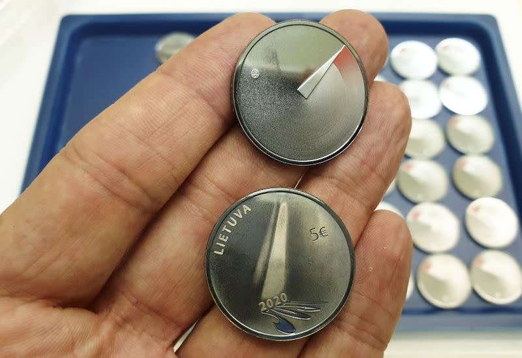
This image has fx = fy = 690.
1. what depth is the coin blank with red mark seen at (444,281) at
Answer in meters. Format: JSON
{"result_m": 0.333}
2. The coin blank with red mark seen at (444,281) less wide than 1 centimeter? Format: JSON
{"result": false}
